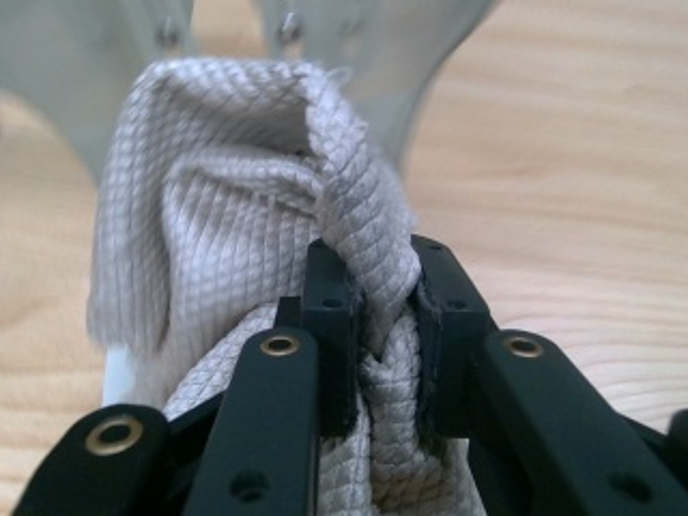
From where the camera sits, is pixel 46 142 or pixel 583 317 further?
pixel 46 142

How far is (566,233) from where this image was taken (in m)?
0.171

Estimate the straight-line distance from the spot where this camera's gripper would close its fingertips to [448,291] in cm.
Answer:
3.3

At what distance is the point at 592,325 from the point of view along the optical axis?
150mm

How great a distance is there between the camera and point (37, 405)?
0.136m

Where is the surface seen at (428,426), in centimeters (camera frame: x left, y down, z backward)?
(-1.5, 3.0, -8.3)

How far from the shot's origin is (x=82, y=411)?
0.132m

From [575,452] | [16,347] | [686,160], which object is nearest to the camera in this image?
[575,452]

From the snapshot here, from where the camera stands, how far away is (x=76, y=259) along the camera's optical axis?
166 millimetres

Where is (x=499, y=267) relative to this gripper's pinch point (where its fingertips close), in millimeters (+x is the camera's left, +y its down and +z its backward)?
(-47, -3, -50)

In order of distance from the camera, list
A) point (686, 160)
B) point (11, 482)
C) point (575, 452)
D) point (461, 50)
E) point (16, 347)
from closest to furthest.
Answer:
point (575, 452) → point (11, 482) → point (16, 347) → point (686, 160) → point (461, 50)

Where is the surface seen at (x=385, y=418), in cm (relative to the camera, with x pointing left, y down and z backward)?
(-0.7, 2.8, -8.3)

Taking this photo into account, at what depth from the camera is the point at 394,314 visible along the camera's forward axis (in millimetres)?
88

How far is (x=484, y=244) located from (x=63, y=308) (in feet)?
0.482

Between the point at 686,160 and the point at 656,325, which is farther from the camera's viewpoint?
the point at 686,160

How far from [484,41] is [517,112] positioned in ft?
0.187

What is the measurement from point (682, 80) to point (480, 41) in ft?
0.315

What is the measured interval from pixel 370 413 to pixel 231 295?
4.2cm

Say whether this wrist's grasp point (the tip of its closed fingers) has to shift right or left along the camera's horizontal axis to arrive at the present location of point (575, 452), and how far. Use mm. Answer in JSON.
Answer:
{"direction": "right", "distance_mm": 18}

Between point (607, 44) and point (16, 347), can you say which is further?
point (607, 44)

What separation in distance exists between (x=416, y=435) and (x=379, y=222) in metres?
0.039

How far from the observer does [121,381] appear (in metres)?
0.121

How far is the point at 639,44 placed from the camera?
0.784ft

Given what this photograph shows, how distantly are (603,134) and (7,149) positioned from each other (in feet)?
0.843

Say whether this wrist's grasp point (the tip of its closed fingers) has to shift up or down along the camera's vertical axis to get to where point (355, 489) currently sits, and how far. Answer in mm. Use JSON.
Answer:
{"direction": "down", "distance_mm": 32}

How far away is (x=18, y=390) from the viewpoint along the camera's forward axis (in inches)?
5.45

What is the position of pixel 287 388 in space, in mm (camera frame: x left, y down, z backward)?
(8, 17, -62)
